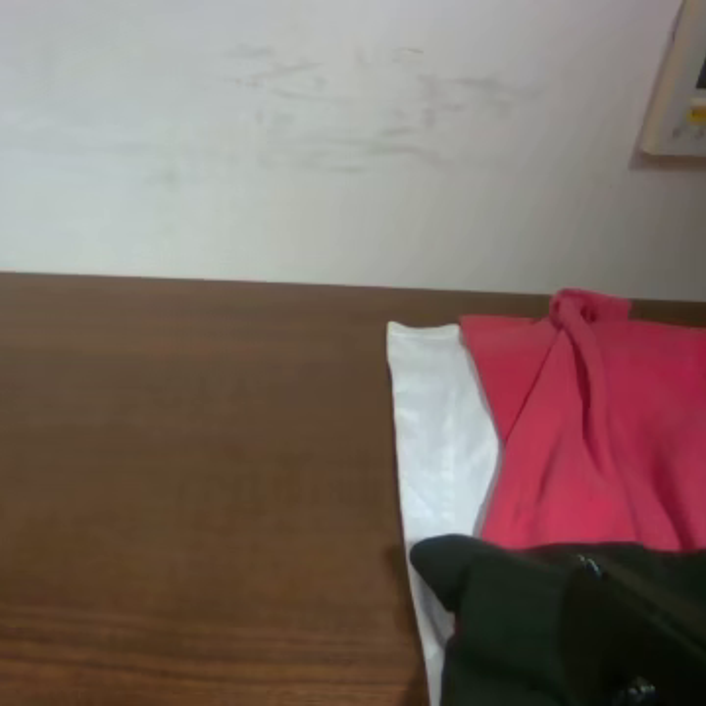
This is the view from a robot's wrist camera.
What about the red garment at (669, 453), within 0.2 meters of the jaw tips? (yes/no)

no

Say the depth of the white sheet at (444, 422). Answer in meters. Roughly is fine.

0.42 meters

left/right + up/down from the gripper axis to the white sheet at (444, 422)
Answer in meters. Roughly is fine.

right by 0.12 meters, then down by 0.15 meters

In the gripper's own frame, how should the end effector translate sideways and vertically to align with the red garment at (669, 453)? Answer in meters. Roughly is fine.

right by 0.24 meters, then down by 0.14 meters

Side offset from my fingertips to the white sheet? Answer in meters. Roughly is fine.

right by 0.12 meters

